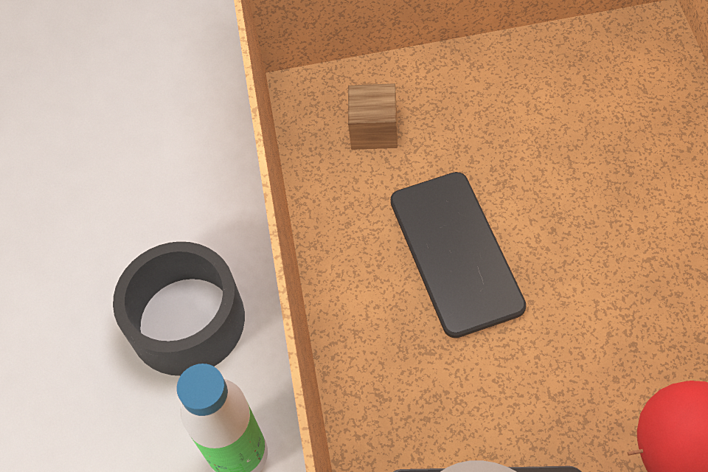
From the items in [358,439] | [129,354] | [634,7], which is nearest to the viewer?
[358,439]

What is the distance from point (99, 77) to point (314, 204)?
0.254 m

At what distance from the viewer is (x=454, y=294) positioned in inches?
30.72

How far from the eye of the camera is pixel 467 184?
2.722 ft

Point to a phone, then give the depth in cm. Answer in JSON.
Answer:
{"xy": [457, 255], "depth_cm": 79.7}

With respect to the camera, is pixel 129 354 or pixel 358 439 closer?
pixel 358 439

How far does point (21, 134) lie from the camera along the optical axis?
90.1cm

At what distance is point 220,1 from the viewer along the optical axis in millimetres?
965

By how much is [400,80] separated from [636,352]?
0.323m

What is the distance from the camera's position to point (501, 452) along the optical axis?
724mm

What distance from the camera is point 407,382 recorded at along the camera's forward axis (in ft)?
2.479

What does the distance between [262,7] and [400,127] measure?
0.521 ft

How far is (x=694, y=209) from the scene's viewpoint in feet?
2.666

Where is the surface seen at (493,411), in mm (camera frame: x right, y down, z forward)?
(104, 132, 740)

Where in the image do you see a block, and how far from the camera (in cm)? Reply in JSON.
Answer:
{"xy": [372, 116], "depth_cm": 83.1}

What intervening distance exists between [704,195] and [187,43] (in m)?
0.489

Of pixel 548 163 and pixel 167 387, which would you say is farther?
pixel 548 163

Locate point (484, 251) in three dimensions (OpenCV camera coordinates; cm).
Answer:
(10.5, 1.3, 79.7)

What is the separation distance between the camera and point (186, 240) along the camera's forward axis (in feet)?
2.737
